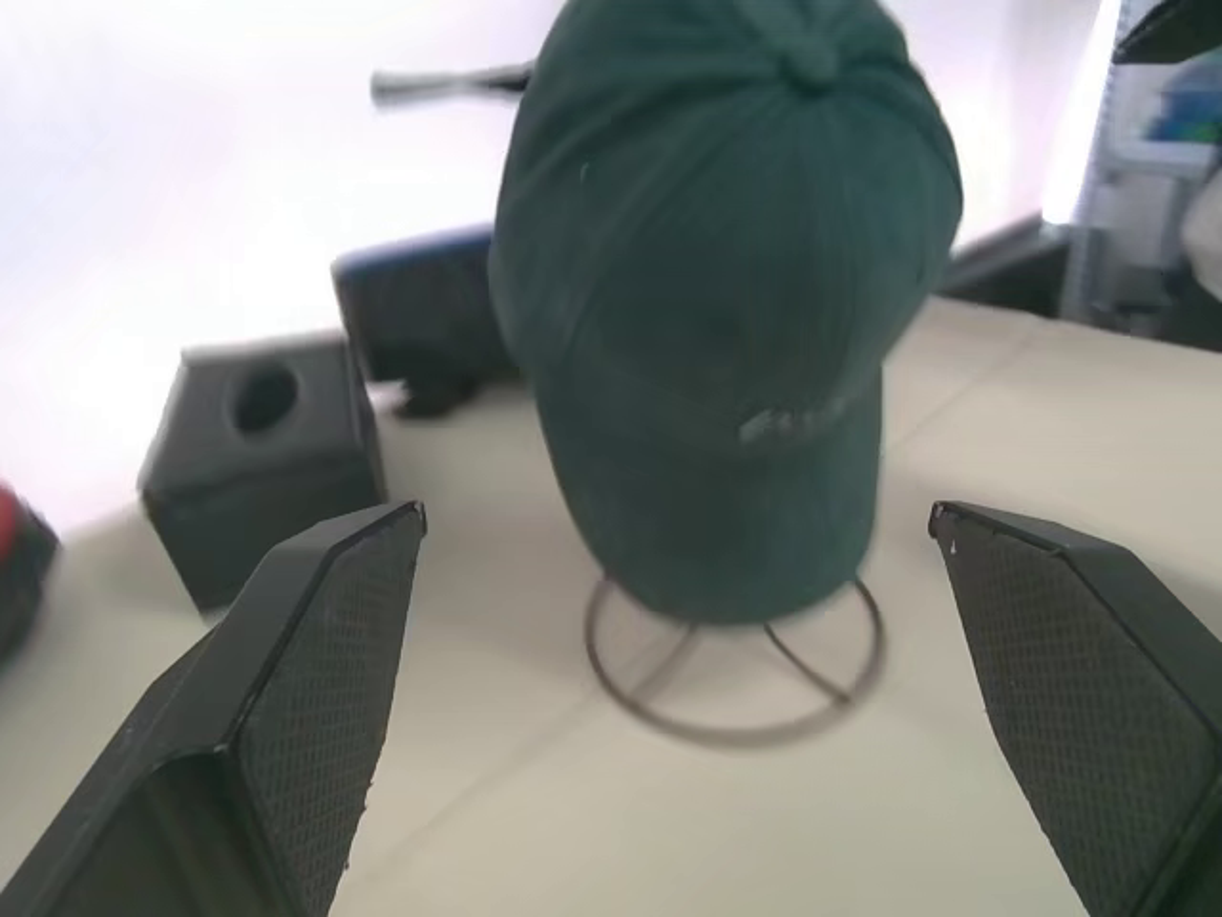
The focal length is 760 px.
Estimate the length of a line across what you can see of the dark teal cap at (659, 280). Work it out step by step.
True size ≈ 13.7 cm
Opposite edges: (495, 239), (897, 340)
Apparent size = sqrt((897 - 495)^2 + (340 - 239)^2) = 414 px
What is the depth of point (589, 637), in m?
0.393
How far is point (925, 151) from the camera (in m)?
0.215
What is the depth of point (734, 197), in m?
0.206
